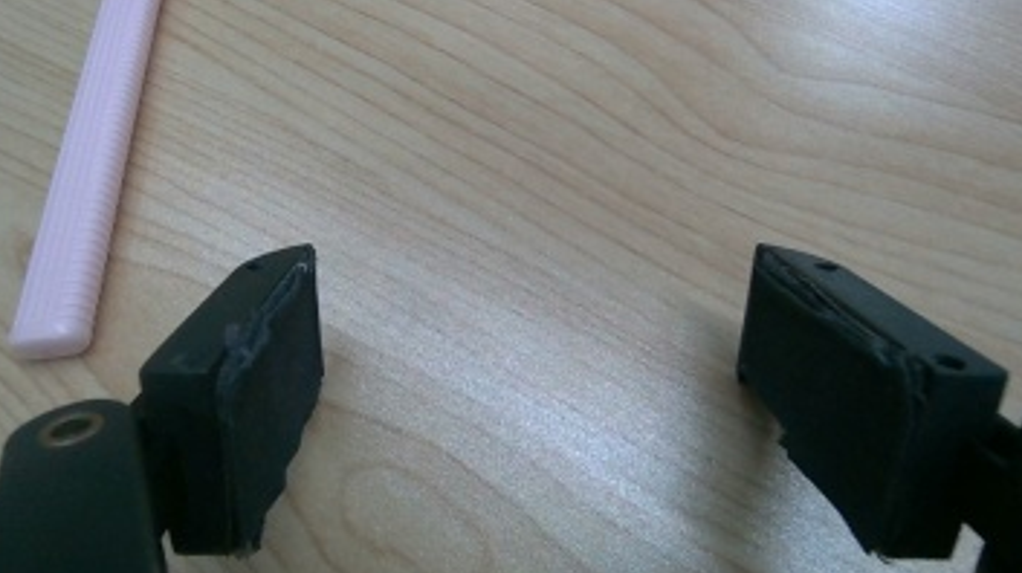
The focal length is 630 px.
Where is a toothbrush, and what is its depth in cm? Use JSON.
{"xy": [53, 322], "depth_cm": 10.3}
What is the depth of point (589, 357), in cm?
10.8
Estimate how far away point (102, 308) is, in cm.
11.2
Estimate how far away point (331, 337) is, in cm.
11.0
